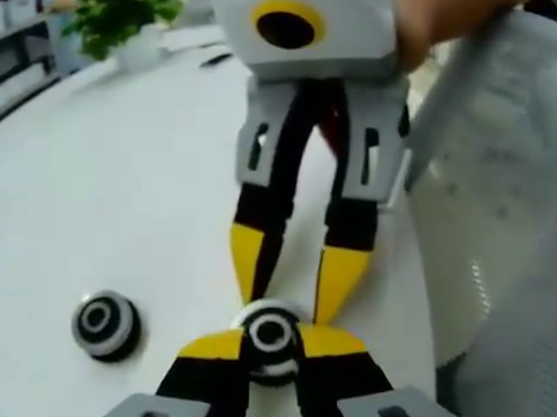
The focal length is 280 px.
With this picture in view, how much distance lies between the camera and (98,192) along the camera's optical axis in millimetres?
238

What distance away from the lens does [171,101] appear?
40.6 cm

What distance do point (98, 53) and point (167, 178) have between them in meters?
0.618

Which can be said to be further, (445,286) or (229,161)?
(445,286)

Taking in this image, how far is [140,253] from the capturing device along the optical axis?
0.600 ft

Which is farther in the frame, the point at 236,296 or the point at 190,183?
the point at 190,183

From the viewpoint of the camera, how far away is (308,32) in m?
0.085

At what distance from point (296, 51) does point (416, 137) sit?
206mm

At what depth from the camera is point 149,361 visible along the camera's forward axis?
12.6 centimetres

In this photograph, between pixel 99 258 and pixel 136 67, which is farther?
pixel 136 67

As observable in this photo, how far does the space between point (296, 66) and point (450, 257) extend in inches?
49.84

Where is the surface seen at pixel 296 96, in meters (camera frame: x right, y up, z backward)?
(0.010, 0.057, -0.135)

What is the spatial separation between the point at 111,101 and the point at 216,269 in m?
0.486

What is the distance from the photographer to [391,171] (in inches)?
4.46

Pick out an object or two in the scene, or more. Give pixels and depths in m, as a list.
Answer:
- wheel (271, 337): 0.122 m

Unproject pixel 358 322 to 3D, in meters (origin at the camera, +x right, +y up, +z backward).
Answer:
(0.045, -0.063, -0.142)

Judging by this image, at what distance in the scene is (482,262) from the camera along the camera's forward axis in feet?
3.270

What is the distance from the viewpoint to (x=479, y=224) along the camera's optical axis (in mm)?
1093
